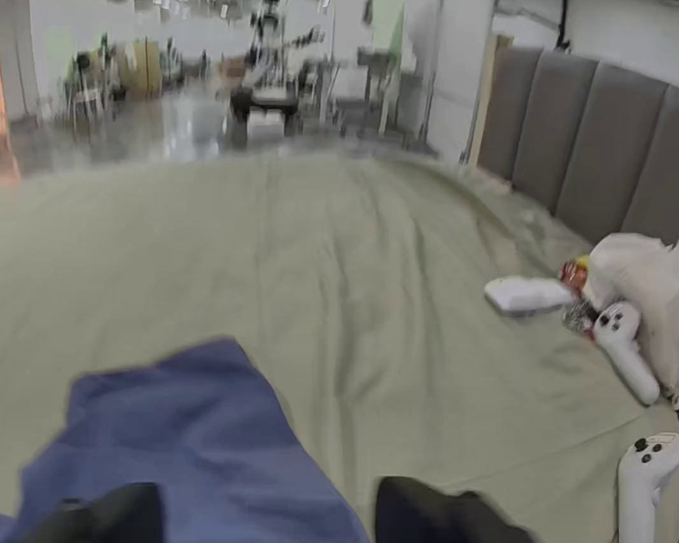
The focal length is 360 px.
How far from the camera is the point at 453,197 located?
0.64 meters

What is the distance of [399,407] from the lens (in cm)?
25.8

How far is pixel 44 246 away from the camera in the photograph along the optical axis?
0.39 m

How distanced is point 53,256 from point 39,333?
0.16 m

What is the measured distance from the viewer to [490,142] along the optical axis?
848 millimetres

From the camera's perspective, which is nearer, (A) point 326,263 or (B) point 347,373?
(B) point 347,373

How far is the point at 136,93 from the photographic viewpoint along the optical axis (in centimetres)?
513.2

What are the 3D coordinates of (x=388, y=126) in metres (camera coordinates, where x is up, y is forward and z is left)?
(1.593, 3.816, -0.572)

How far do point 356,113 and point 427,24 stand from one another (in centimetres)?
176.1

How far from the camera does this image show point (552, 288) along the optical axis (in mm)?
419

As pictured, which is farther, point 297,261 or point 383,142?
point 383,142

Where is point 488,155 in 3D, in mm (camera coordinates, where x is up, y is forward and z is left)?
(301, 863, -384)

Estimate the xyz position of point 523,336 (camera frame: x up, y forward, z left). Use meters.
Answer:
(-0.061, 0.351, -0.197)

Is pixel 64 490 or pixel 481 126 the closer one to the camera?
pixel 64 490

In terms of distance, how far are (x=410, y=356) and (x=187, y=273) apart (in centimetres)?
24.7

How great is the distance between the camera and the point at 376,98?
4.48m

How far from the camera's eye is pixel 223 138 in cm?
304.6

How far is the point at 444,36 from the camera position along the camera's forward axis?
2603mm

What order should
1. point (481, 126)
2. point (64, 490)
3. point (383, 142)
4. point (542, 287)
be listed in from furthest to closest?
point (383, 142) → point (481, 126) → point (542, 287) → point (64, 490)

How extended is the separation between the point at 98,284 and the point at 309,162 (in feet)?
1.74

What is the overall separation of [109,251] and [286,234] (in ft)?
0.76

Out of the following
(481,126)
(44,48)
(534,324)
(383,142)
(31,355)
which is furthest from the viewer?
(44,48)

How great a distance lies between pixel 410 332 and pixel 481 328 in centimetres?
8.3
